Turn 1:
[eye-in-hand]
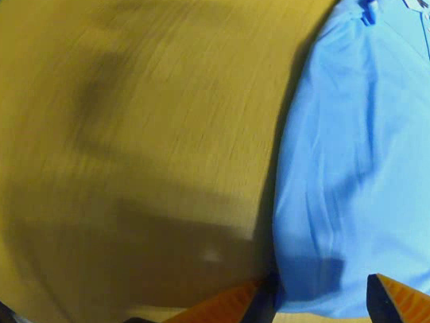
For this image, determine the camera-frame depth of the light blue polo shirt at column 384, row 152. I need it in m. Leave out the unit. 0.154
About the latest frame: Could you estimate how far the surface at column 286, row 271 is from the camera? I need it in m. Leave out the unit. 0.117
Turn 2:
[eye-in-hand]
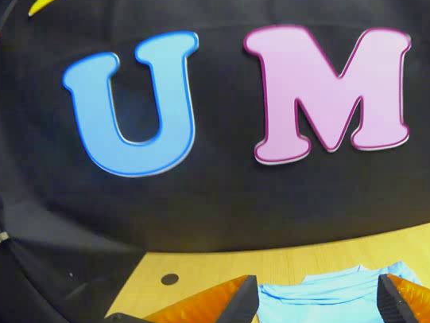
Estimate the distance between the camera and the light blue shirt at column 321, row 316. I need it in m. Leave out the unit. 0.410
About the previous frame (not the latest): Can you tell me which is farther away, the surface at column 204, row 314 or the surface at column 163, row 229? surface at column 163, row 229
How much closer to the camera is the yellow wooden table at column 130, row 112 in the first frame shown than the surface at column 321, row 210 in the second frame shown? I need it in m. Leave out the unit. 0.431
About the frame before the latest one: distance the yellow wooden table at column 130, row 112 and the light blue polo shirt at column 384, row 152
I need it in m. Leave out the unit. 0.167
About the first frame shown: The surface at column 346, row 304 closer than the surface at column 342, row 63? Yes
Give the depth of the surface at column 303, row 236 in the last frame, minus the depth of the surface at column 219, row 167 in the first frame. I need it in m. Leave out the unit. 0.464
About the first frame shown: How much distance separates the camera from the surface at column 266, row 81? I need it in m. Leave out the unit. 0.144
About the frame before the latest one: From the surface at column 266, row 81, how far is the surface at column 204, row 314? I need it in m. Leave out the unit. 0.140
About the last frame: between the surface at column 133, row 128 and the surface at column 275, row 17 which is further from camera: surface at column 133, row 128
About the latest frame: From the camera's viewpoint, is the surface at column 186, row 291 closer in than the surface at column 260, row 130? No
